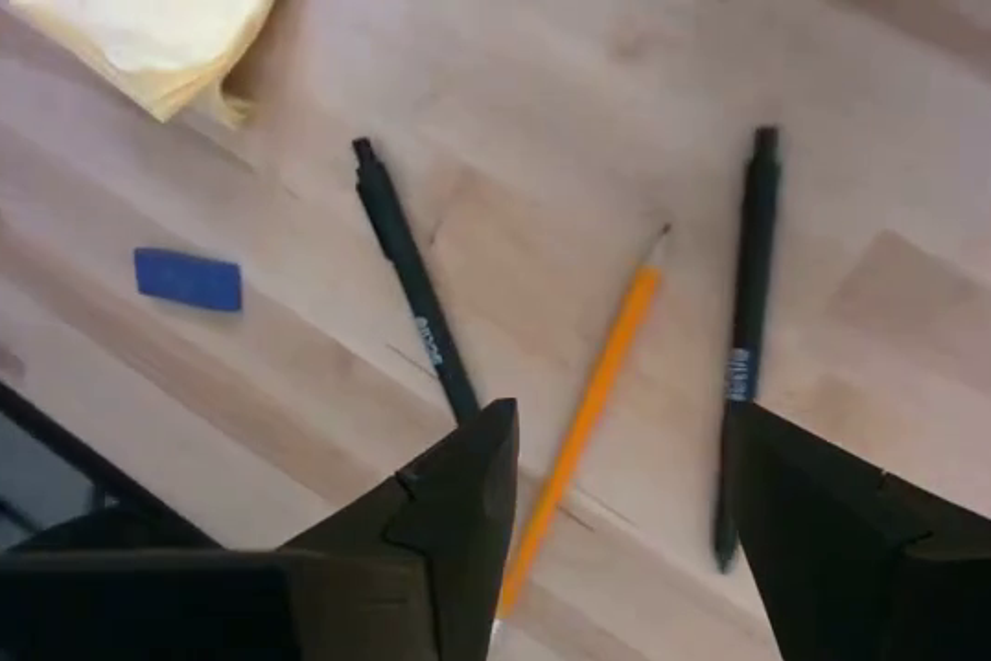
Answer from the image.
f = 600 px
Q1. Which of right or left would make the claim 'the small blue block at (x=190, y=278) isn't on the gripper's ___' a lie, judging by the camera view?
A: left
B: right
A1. A

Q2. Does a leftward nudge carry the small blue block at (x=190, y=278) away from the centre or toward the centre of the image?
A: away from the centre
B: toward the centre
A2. A

